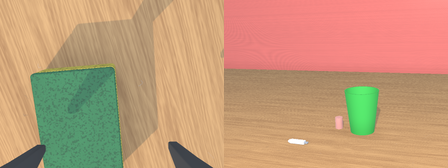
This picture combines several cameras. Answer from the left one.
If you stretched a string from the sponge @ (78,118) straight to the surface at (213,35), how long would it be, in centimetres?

~14.5 centimetres

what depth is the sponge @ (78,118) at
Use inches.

~7.3 inches

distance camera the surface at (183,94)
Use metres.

~0.215 metres

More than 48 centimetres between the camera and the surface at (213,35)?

no

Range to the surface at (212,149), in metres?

~0.225 metres

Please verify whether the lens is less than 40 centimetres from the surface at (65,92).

yes

